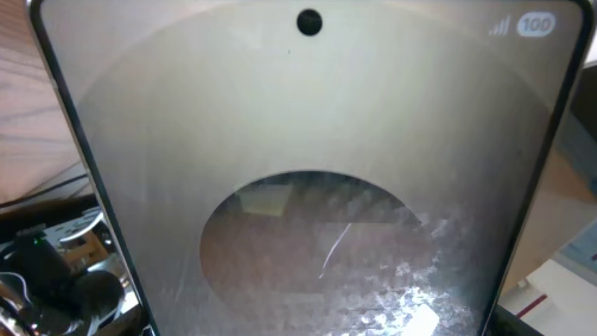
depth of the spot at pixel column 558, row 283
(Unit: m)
2.814 metres.
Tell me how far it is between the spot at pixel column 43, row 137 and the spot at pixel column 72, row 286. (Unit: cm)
~18.5 centimetres
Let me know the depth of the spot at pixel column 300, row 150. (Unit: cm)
Estimated at 6.6 centimetres.
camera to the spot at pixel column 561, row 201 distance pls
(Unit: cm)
Around 92.0 centimetres.
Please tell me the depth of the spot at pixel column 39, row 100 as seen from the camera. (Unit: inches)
Roughly 13.0 inches.
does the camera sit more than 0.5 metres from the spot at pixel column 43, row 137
No
